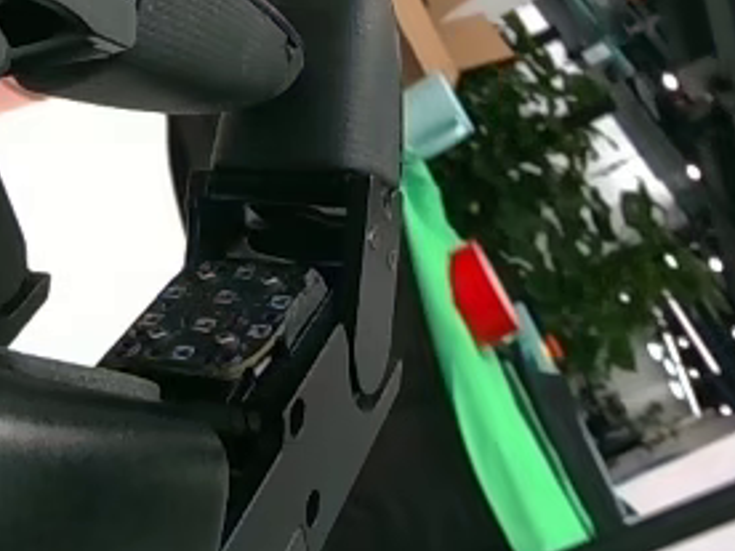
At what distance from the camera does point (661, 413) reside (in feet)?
16.552

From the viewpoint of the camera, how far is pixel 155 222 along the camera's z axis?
622 mm

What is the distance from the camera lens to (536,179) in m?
4.027

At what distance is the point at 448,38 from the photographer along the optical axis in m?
2.547

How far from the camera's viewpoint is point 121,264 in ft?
1.738

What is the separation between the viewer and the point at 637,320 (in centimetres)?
375.8

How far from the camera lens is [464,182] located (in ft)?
13.061

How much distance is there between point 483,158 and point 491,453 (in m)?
3.250

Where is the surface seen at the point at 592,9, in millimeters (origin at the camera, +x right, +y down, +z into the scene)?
(1045, -1250, 4967)

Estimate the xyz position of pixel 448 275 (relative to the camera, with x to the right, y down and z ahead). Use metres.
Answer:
(0.073, -0.001, 0.994)

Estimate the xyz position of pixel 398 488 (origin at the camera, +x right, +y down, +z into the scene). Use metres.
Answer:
(0.023, 0.170, 0.869)

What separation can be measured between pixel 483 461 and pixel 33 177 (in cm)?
49.5

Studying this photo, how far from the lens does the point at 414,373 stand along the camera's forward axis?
913 mm

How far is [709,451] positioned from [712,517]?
1732 mm

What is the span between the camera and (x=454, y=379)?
0.899 m
